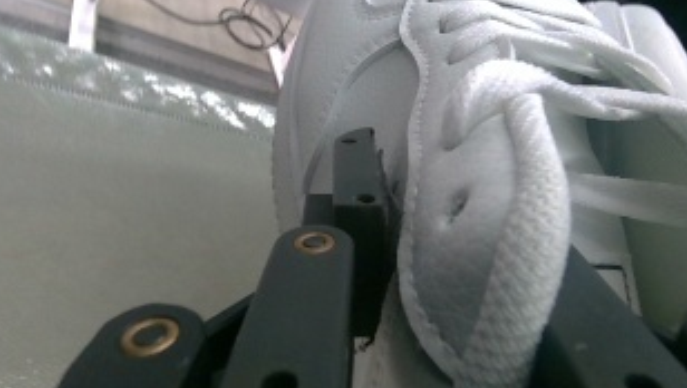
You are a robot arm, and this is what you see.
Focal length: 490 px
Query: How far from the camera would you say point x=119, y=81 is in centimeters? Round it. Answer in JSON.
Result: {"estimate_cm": 25}
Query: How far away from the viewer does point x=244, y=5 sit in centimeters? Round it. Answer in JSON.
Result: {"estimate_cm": 223}
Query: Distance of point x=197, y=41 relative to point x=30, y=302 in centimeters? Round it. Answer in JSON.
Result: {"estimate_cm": 185}
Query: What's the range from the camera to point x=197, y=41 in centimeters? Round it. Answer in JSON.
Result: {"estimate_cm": 185}
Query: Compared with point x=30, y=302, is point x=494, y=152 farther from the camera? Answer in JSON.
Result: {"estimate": false}
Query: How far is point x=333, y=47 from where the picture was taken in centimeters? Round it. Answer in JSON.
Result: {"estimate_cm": 14}
